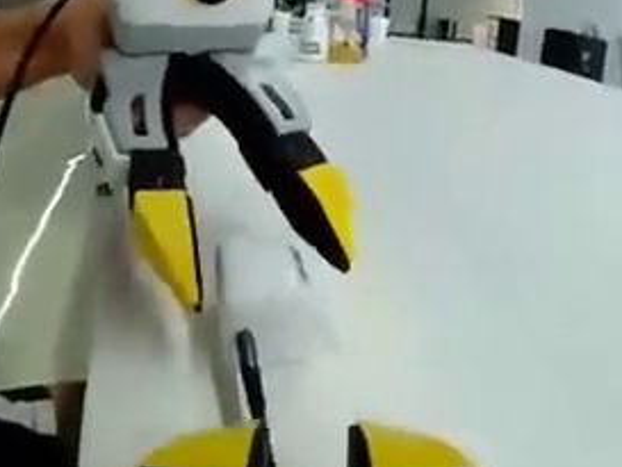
From the camera's point of view, is the spot at [470, 279] or the spot at [226, 459] farther away?
Answer:
The spot at [470, 279].
distance from camera to the spot at [354, 167]?
Answer:
39.5 centimeters.
Give the range difference of the spot at [445, 23] relative to the spot at [12, 351].
Answer:
461.1 centimeters.
What's the straight distance from the spot at [226, 459] over to the spot at [354, 167]?
Answer:
32.5 centimeters.
How far off is the spot at [233, 363] from whoever took this picture?
Answer:
18.5 centimeters.
What's the range from the camera to the spot at [397, 436]?
Answer:
10.2 centimeters.
